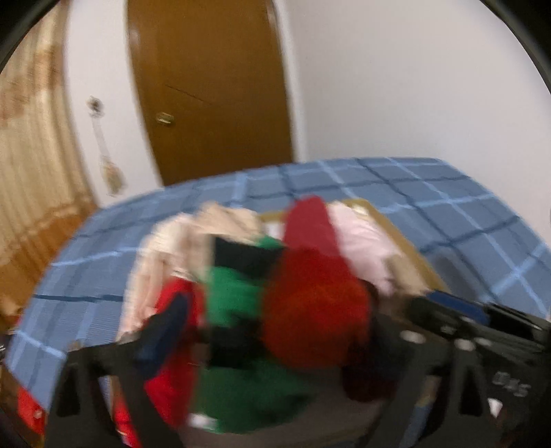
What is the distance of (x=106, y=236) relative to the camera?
0.364m

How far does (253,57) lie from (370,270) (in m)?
1.311

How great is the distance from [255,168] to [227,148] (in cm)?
22.7

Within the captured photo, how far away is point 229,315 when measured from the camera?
0.120 metres

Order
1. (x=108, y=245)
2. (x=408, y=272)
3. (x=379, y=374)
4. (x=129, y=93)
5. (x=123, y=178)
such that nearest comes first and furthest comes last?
(x=379, y=374)
(x=408, y=272)
(x=108, y=245)
(x=129, y=93)
(x=123, y=178)

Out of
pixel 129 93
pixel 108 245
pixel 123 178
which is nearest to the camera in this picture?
pixel 108 245

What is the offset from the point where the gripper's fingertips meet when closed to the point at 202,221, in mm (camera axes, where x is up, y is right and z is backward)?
(50, -72, -87)

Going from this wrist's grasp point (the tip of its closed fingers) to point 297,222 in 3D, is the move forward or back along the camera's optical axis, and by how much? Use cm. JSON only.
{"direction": "forward", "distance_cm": 8.2}

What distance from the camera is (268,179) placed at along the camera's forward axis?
456mm

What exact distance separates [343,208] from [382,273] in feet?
0.392

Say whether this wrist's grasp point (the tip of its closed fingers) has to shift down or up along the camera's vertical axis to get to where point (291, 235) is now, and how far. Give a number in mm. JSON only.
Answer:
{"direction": "up", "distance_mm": 35}

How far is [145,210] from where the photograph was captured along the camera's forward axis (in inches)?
16.96

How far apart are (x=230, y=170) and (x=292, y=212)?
3.651 ft

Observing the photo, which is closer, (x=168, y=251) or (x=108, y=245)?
(x=168, y=251)

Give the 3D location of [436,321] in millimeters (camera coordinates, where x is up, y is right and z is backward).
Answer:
(-50, 98, -87)

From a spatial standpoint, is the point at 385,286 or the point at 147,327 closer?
the point at 147,327

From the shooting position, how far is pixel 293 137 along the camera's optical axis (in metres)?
1.285

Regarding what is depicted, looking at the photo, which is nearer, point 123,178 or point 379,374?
point 379,374

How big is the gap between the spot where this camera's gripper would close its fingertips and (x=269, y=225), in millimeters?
158

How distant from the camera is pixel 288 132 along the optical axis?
1.252 metres

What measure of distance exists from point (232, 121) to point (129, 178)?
0.689m

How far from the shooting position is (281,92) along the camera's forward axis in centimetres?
109.1

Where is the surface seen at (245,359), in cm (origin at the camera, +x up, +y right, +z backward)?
(-7.1, -1.4, -10.5)

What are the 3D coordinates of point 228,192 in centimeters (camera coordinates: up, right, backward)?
(8.9, -8.6, -42.7)

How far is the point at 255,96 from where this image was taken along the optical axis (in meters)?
1.052

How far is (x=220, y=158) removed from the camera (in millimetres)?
1177

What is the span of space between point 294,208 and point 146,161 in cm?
111.9
